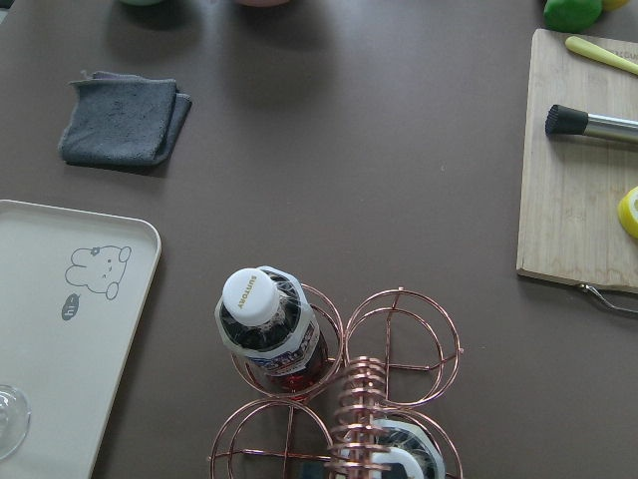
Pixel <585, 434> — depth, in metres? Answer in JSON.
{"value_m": 0.422}
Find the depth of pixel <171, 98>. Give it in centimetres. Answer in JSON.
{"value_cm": 56.3}
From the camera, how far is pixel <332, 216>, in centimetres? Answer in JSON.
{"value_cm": 50.9}
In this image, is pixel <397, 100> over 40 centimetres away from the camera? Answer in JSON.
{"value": true}
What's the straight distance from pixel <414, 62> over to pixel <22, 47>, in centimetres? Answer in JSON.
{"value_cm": 51.7}
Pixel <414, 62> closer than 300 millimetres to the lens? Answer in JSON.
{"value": false}
